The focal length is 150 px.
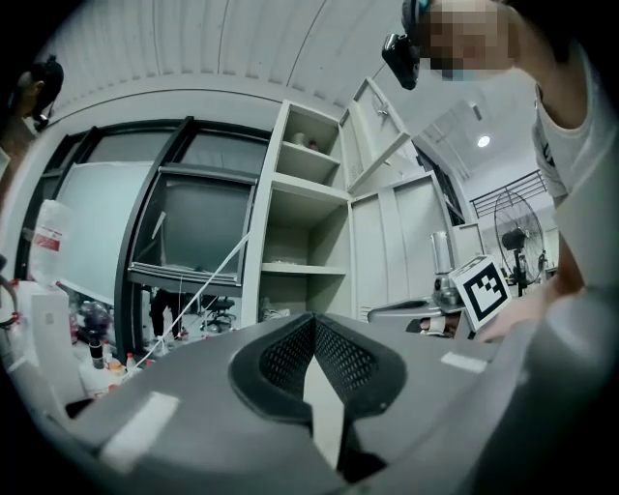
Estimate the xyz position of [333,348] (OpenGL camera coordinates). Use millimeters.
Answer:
(13, -65, -79)

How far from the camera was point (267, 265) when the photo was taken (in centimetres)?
36.0

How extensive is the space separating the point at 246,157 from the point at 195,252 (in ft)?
3.375

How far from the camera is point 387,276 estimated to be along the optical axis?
1.062ft

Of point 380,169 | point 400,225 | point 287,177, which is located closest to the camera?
point 400,225

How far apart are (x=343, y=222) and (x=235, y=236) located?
2.931 feet

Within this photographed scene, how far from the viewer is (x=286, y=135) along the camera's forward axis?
0.615 meters

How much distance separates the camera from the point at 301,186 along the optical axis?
38.9 centimetres

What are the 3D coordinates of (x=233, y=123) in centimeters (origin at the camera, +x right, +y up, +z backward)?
(-79.8, 124.2, -112.3)

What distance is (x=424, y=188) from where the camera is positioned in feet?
0.972

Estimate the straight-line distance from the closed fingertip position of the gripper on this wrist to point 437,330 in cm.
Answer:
15.4

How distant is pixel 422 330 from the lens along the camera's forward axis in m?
0.143

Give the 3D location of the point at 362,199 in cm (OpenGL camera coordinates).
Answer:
(15.3, 13.7, -41.9)

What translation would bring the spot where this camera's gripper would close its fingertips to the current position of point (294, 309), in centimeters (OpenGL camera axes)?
(-9.5, -27.5, -58.3)

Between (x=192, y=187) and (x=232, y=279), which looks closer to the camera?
(x=232, y=279)

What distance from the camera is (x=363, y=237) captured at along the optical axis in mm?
402

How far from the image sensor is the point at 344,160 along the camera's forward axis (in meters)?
0.500

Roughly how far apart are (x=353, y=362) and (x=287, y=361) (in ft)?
0.122

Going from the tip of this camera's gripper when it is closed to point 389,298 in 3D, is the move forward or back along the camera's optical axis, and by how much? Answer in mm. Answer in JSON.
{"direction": "forward", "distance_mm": 196}

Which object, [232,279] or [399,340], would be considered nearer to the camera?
[399,340]

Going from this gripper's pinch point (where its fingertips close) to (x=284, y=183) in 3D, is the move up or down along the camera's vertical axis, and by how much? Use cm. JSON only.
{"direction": "up", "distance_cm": 22.0}

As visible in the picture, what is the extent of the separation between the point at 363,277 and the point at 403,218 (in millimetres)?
187

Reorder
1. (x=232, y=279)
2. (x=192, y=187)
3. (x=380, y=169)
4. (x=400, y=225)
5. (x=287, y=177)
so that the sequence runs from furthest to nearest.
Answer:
1. (x=192, y=187)
2. (x=232, y=279)
3. (x=380, y=169)
4. (x=287, y=177)
5. (x=400, y=225)

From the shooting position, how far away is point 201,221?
3.190 ft

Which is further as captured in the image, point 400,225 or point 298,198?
point 298,198

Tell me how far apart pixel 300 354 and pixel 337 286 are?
0.420m

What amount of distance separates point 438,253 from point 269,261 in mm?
665
